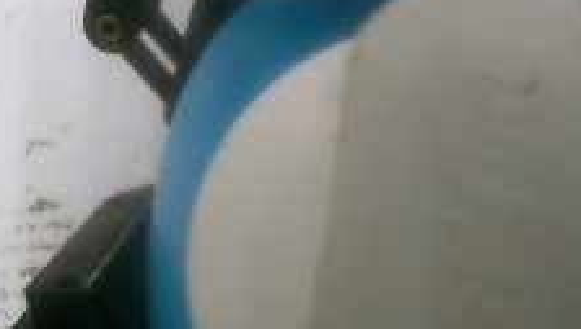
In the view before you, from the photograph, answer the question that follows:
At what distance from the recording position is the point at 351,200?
58 mm

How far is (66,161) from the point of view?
0.989 ft

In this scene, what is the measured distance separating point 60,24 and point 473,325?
12.06 inches

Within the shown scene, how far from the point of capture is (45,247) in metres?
0.294

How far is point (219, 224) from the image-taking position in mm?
66

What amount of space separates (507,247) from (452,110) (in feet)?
0.050

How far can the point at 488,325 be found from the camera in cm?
5.9

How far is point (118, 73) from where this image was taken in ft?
1.015

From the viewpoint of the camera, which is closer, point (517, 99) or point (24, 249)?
point (517, 99)

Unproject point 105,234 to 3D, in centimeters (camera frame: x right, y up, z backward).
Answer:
(-3.0, -1.1, -9.1)

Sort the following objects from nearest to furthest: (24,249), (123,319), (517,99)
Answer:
1. (517,99)
2. (123,319)
3. (24,249)

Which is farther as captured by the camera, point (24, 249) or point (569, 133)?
point (24, 249)

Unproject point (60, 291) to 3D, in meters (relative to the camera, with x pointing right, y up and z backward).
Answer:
(-0.031, -0.017, -0.075)

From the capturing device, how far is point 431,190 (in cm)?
5.7

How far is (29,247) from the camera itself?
0.294 metres

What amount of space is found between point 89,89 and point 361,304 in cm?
28.0

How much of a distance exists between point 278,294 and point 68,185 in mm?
265

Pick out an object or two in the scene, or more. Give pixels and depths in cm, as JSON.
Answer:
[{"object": "cap", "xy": [437, 244], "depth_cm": 5.8}]
